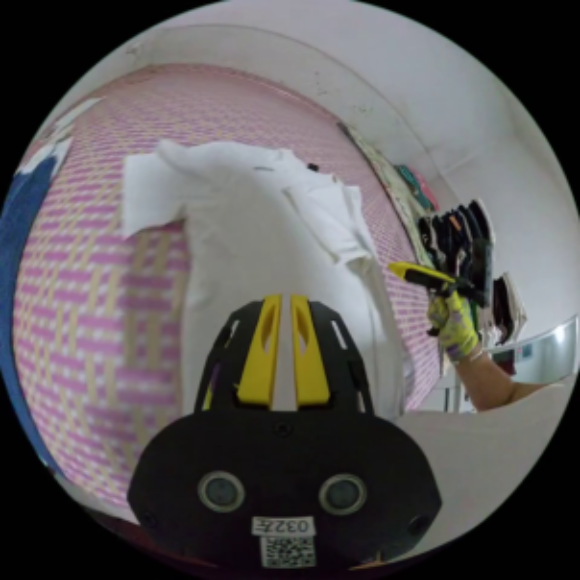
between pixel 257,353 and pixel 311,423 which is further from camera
pixel 257,353
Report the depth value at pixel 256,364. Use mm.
73
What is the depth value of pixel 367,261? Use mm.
423
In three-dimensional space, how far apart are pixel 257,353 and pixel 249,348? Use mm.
5
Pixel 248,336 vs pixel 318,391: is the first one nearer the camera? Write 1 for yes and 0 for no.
0
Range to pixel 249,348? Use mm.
80
